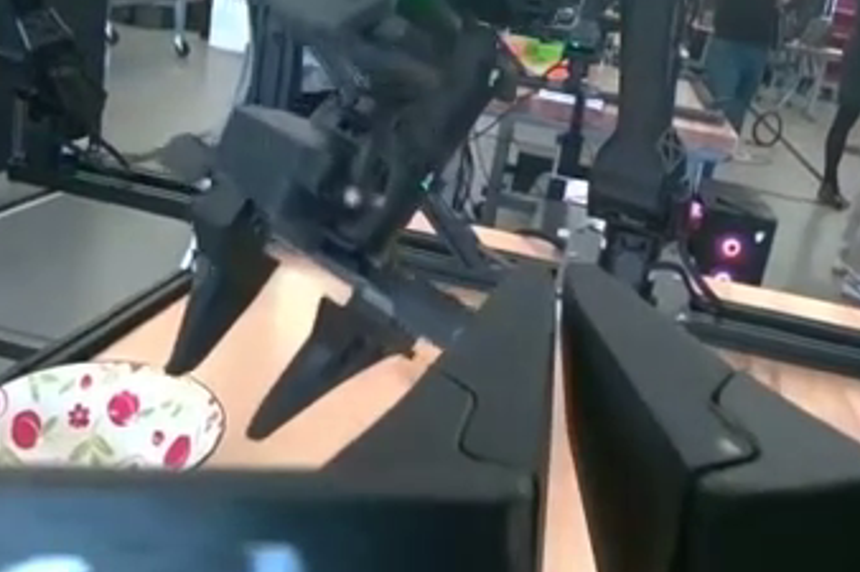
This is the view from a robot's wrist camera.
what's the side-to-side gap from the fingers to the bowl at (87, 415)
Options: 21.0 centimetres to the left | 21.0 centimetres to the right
21.0 centimetres to the left

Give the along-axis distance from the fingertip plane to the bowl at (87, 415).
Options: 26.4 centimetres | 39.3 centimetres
26.4 centimetres

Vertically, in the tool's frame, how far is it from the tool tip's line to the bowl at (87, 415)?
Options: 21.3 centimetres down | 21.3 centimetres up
21.3 centimetres down

